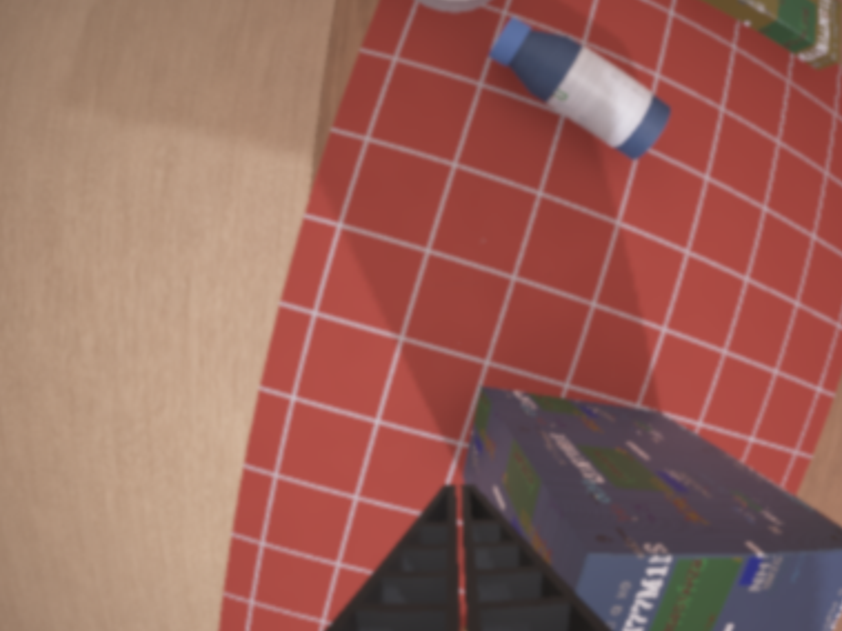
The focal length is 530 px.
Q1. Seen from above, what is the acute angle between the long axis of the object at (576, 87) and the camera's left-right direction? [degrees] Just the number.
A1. 29

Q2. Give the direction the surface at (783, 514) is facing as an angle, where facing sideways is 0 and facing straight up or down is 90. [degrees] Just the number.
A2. 0

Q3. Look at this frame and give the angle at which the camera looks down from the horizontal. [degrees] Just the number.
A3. 83

